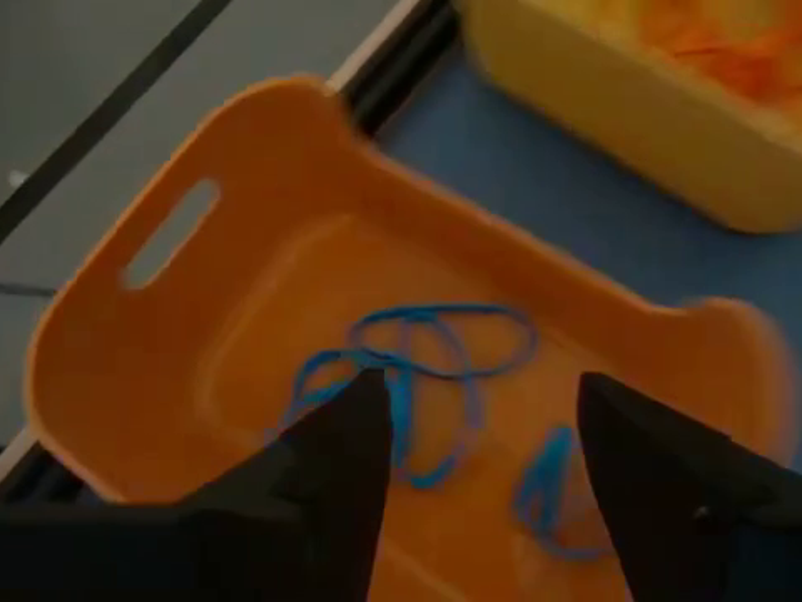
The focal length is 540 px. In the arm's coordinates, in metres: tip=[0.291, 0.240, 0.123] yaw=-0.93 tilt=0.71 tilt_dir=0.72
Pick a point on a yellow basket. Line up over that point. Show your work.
Yellow basket: pixel (766, 174)
Spot straight below the gripper: (486, 456)
Offset right in the picture ≈ 0.102 m
Offset up in the picture ≈ 0.092 m
Picture right, in the arm's axes = (cos(yaw), sin(yaw)) = (cos(-0.93), sin(-0.93)) = (0.598, -0.802)
Picture up, in the arm's axes = (-sin(yaw), cos(yaw)) = (0.802, 0.598)
Move = offset right × picture right + offset up × picture up = 0.102 × (0.598, -0.802) + 0.092 × (0.802, 0.598) = (0.135, -0.027) m
New position = tip + move = (0.291, 0.240) + (0.135, -0.027) = (0.426, 0.213) m
Distance to move = √(0.135² + (-0.027)²) = 0.138 m
Lined up before the move (within 0.02 m)? 0.138 ≥ 0.02, so no
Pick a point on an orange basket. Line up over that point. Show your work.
Orange basket: pixel (331, 239)
Spot straight below the gripper: (486, 456)
Offset right in the picture ≈ -0.069 m
Offset up in the picture ≈ 0.098 m
Picture right, in the arm's axes = (cos(yaw), sin(yaw)) = (cos(-0.93), sin(-0.93)) = (0.598, -0.802)
Picture up, in the arm's axes = (-sin(yaw), cos(yaw)) = (0.802, 0.598)
Move = offset right × picture right + offset up × picture up = -0.069 × (0.598, -0.802) + 0.098 × (0.802, 0.598) = (0.037, 0.114) m
New position = tip + move = (0.291, 0.240) + (0.037, 0.114) = (0.328, 0.354) m
Distance to move = √(0.037² + 0.114²) = 0.120 m
Lined up before the move (within 0.02 m)? 0.120 ≥ 0.02, so no
